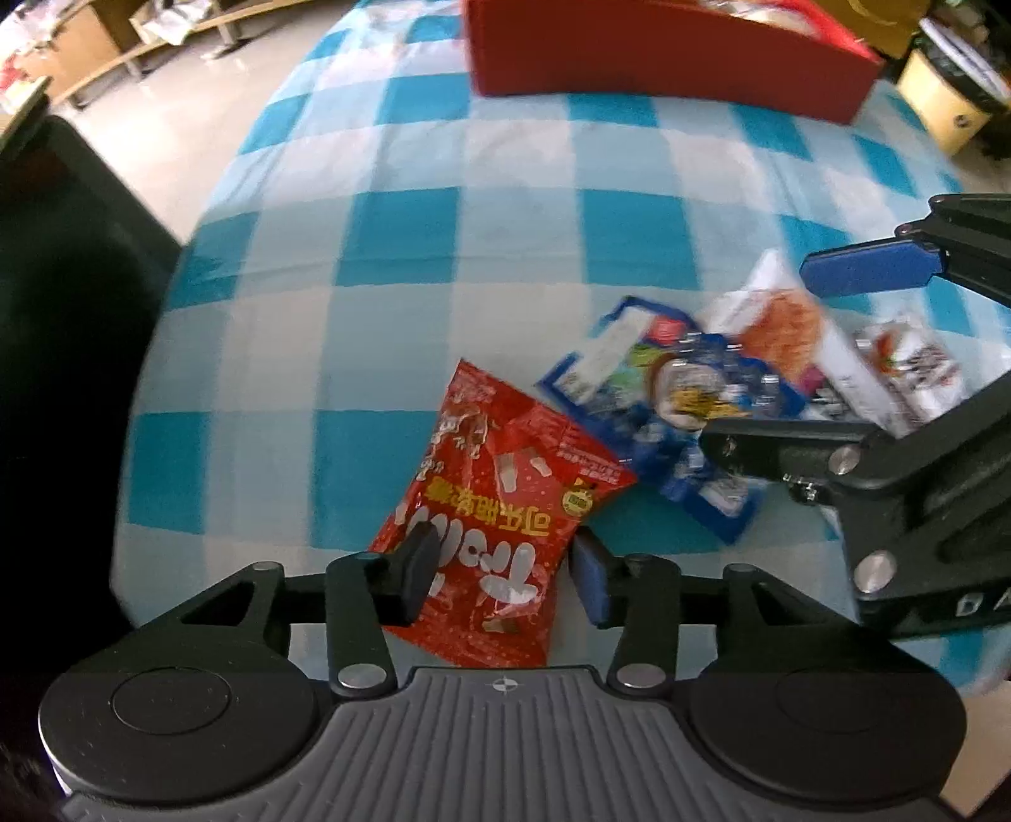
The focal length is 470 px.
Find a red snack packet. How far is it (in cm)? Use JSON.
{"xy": [510, 475], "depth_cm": 15.5}
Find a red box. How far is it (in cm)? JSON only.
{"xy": [528, 47], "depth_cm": 19.5}
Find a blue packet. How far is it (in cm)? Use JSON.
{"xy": [647, 378], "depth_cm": 16.7}
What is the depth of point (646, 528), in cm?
16.9
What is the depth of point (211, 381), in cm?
19.0
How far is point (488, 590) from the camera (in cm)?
14.9
